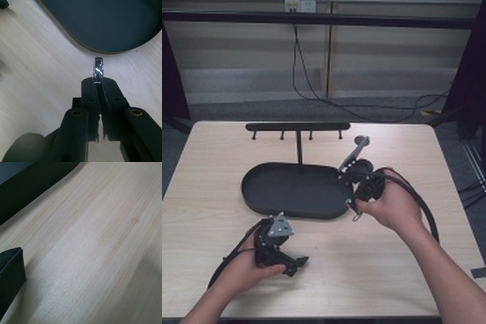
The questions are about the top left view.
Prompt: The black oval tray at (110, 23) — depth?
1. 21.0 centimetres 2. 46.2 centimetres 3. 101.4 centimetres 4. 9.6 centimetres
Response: 1

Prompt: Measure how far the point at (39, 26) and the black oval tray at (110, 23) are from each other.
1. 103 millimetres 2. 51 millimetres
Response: 1

